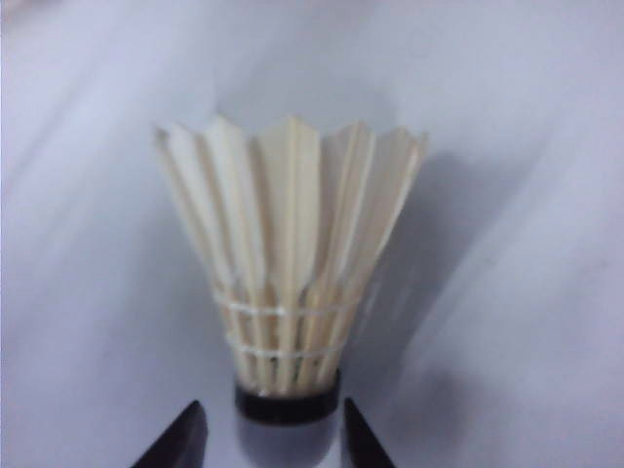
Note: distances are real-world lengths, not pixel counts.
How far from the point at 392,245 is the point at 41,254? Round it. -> Roughly 11 cm.
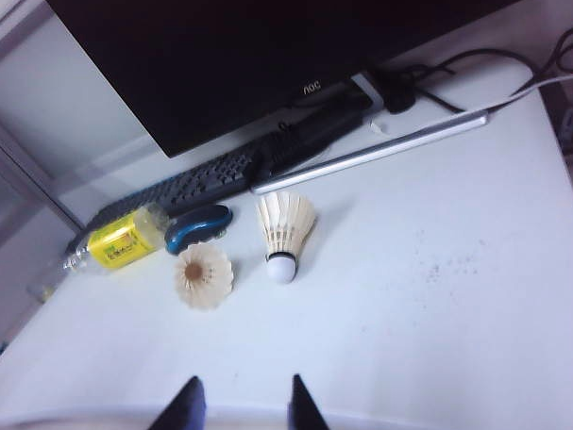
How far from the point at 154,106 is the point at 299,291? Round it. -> Roughly 37 cm.
